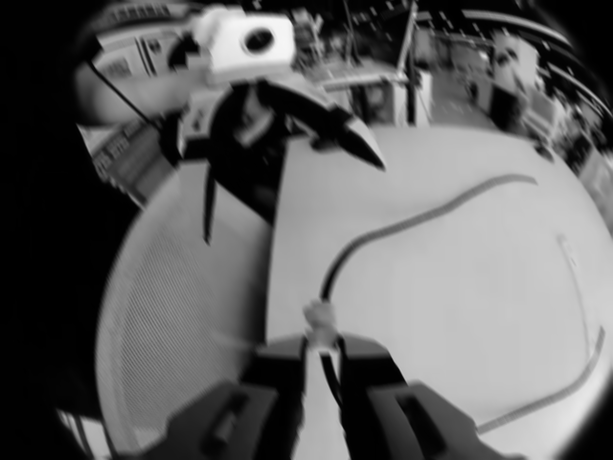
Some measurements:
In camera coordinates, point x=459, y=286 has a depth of 21 cm.
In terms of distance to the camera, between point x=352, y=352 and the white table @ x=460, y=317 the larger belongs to the white table @ x=460, y=317.
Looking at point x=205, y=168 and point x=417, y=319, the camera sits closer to point x=205, y=168.
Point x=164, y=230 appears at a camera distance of 22 cm.
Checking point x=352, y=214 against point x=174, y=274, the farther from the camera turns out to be point x=352, y=214.
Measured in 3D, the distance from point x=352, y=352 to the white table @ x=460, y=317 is 19 cm.
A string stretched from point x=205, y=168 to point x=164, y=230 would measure 18 cm.
